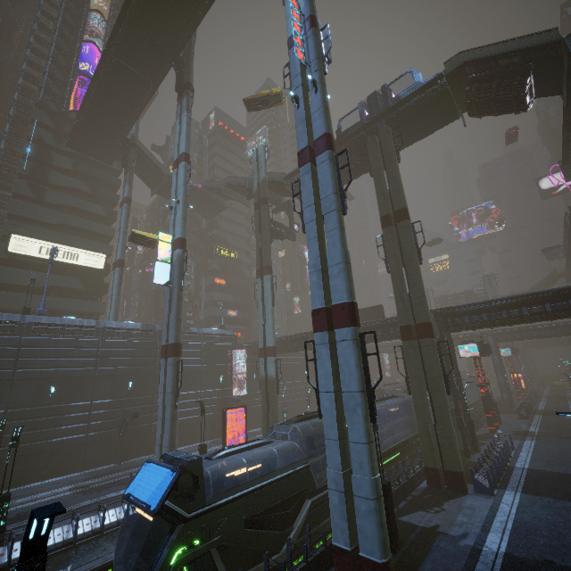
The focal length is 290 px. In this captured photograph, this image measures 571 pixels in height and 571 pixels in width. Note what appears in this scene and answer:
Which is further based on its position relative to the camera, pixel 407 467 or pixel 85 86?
pixel 85 86

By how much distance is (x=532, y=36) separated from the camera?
19.8 meters

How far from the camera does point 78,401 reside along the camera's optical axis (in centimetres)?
2734

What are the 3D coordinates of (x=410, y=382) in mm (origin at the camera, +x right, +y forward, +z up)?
(8658, 19719, -6686)

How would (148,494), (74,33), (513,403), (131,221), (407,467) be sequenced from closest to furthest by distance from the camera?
(148,494) < (407,467) < (513,403) < (74,33) < (131,221)

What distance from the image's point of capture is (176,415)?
68.4 feet

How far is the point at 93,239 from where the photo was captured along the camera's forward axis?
43.2 meters

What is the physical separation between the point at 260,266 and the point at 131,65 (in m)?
26.5

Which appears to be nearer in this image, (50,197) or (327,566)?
(327,566)

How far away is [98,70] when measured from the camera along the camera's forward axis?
1294 inches

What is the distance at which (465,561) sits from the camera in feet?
36.6

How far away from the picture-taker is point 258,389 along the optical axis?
1689 inches

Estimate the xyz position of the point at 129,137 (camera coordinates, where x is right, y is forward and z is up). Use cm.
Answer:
(-2287, 4194, 2169)

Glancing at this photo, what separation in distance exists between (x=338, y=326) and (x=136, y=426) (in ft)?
93.4

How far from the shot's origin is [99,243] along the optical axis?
42.5m

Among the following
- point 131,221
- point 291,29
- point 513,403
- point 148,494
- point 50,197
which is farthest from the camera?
point 131,221

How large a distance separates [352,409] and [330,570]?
20.7 ft

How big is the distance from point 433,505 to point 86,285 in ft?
147

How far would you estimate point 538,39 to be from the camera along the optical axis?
19578 millimetres

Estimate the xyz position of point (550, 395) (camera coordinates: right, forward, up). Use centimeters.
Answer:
(5180, 5591, -2158)

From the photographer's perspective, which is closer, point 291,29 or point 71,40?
point 291,29

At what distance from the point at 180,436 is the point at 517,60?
46073 millimetres

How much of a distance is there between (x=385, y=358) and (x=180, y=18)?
76.7m
